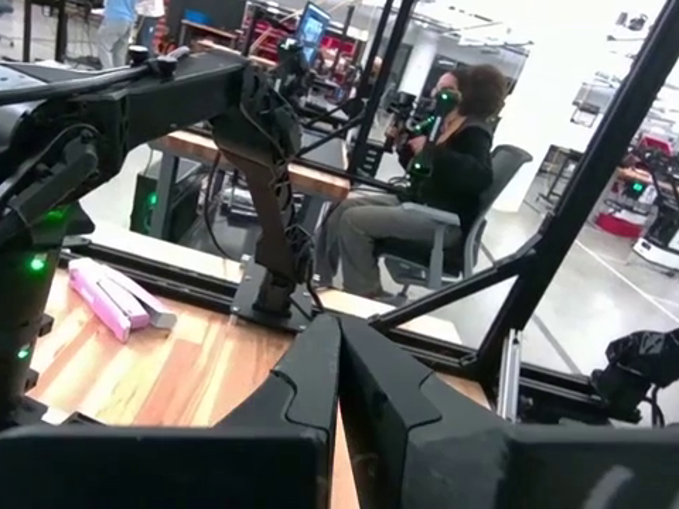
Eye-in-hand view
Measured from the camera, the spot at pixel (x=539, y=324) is 129.5 inches away.
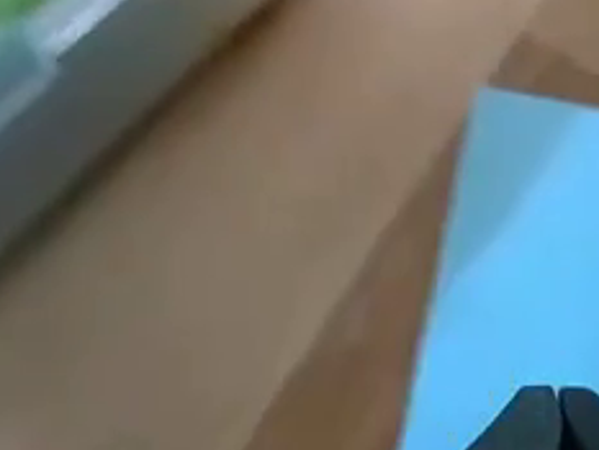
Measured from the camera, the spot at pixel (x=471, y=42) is 6.3 inches away.
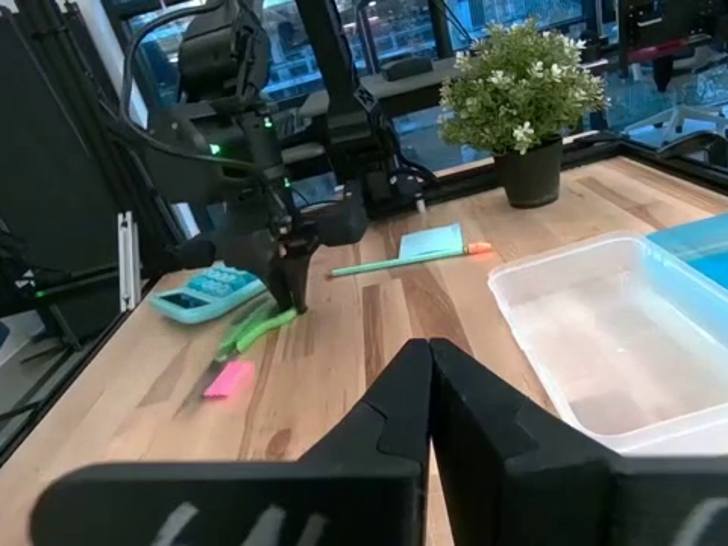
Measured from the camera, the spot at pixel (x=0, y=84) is 100.0 inches away.
